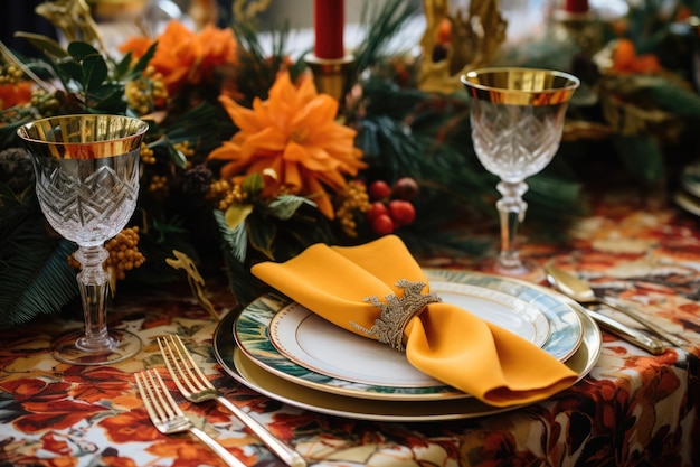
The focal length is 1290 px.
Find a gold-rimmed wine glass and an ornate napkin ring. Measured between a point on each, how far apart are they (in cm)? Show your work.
Gold-rimmed wine glass: pixel (88, 213), depth ≈ 98.2 cm
Ornate napkin ring: pixel (398, 313), depth ≈ 100.4 cm
Difference across the image ≈ 24.9 cm
Depth difference = 100.4 - 98.2 = 2.2 cm
Straight-line distance = √(difference across the image² + depth difference²) = √(24.9² + 2.2²) = 25.0 cm
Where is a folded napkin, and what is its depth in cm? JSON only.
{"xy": [426, 320], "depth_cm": 100.9}
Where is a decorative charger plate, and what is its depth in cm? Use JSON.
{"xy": [377, 408], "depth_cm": 92.0}
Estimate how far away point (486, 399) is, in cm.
90.3
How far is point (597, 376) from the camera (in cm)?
99.6
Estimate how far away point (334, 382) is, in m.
0.933
